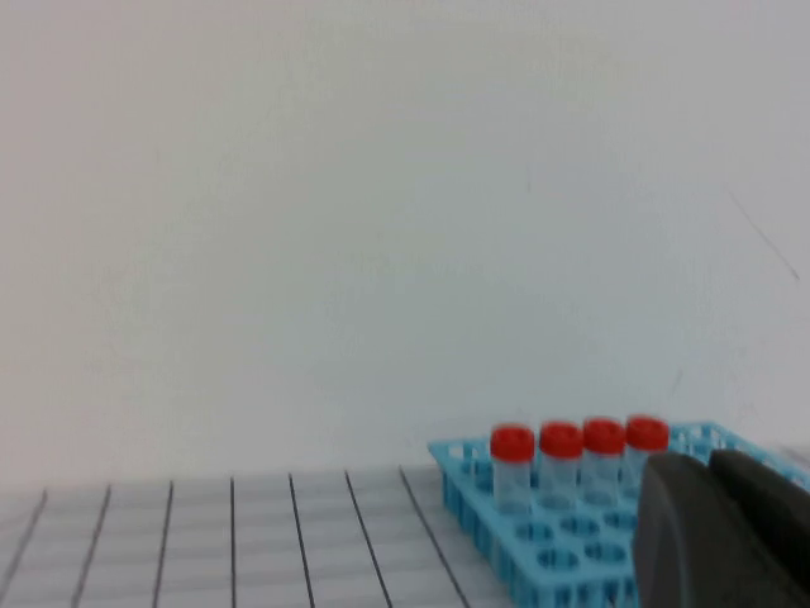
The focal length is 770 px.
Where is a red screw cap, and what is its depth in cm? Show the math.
Pixel: (510, 442)
Edges: (490, 443), (534, 443)
Apparent size = 534 - 490 = 44 px
Real size: about 2.9 cm
Depth = focal length * real size / apparent size = 770 * 2.9 / 44 = 50.8 cm
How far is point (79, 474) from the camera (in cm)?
60.4
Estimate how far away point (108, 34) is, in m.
0.544
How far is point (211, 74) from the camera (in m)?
0.565
